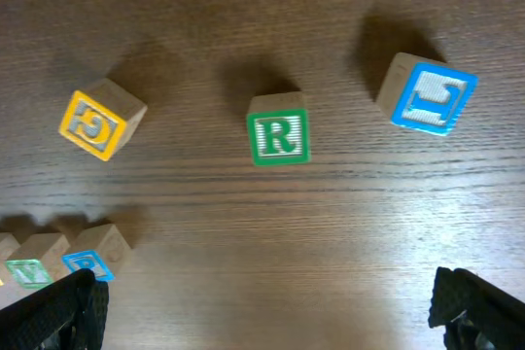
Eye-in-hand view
If someone pokes the left side of the green-faced cube located at [278, 126] from the camera's perspective, does it slide farther or closer with respect to the yellow cube located at [105, 112]? Farther.
If a crop mistakenly cut the yellow cube located at [105, 112] out of the photo, which half was removed, left or right? Left.
